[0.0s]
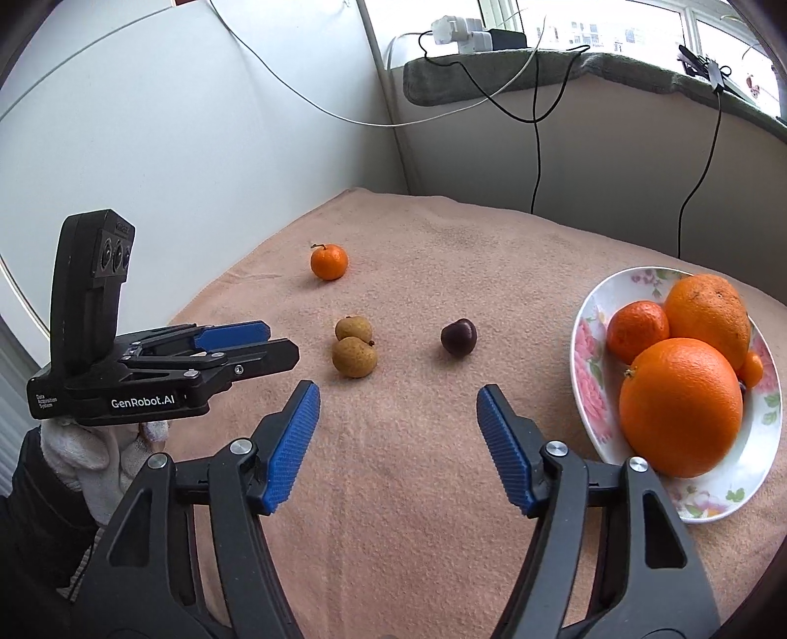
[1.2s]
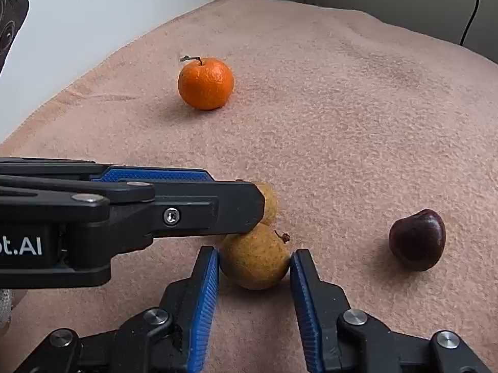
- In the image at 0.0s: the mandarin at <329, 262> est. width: 3.8 centimeters
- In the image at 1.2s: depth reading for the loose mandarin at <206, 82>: 19.0 centimeters
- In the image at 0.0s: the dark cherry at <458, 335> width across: 2.4 centimeters
